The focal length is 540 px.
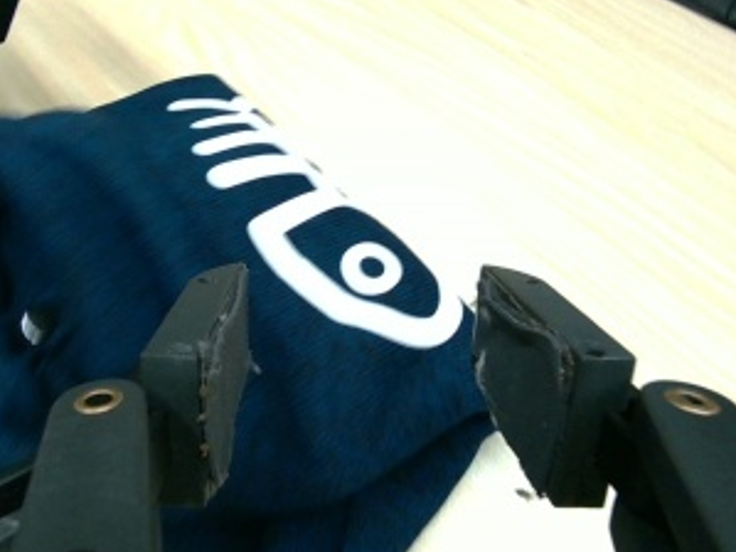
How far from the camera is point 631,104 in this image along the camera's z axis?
348 millimetres

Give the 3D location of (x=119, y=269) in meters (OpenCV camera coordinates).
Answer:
(-0.078, -0.002, 0.161)

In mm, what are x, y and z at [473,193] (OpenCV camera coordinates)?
(53, -42, 279)

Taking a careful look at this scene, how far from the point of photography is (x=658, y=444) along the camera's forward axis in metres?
0.07

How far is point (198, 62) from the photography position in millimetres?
307

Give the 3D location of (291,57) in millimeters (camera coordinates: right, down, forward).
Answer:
(-47, -134, 324)

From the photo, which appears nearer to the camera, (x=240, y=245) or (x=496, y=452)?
(x=240, y=245)

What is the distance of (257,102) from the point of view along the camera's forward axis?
11.62 inches

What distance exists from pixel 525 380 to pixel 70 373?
0.442 ft

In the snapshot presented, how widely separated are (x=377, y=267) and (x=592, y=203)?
0.16 meters

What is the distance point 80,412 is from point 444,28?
0.37 m

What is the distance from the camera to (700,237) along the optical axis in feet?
0.94

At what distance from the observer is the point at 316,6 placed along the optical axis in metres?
0.36

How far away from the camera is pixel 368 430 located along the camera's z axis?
0.15 m

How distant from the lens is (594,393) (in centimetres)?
7.6

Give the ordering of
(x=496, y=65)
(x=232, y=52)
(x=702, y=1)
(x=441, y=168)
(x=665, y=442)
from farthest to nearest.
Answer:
1. (x=702, y=1)
2. (x=496, y=65)
3. (x=232, y=52)
4. (x=441, y=168)
5. (x=665, y=442)

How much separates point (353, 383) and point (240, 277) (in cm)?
6.9

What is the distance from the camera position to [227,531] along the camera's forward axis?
0.499ft

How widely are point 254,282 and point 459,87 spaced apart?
0.737 feet

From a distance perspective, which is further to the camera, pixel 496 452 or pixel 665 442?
pixel 496 452

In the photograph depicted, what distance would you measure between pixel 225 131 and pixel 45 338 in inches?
4.07

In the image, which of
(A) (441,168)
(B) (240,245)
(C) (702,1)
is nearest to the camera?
(B) (240,245)

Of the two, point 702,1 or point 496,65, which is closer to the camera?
point 496,65
